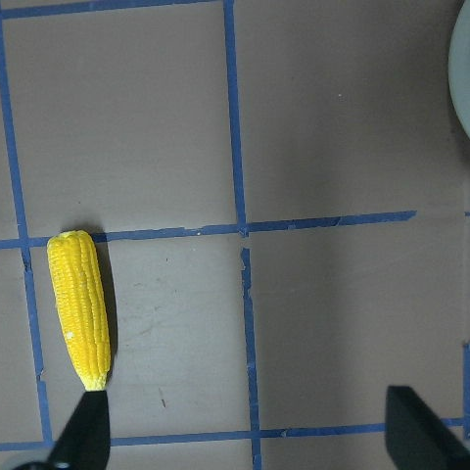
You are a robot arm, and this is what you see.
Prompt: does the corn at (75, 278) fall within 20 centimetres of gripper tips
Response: no

